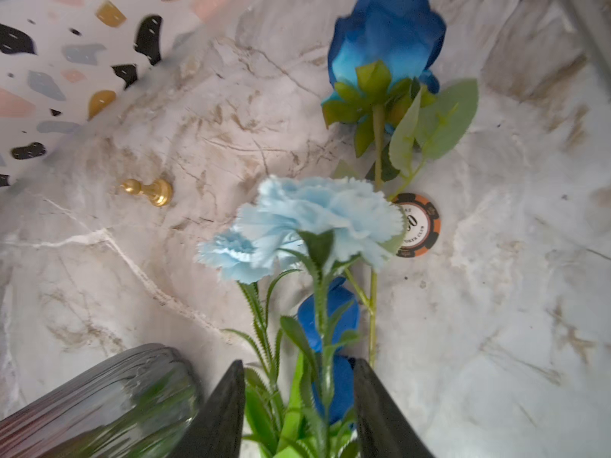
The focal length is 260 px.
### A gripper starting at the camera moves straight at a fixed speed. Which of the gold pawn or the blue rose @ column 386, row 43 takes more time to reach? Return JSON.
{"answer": "the gold pawn"}

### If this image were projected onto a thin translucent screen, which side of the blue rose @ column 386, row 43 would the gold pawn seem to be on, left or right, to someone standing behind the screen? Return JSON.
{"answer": "right"}

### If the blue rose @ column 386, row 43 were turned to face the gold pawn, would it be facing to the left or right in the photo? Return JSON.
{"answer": "left"}

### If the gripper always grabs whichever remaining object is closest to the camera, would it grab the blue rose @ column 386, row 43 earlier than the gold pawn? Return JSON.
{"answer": "yes"}

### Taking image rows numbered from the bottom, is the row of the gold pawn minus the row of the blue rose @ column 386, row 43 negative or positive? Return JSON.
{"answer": "negative"}

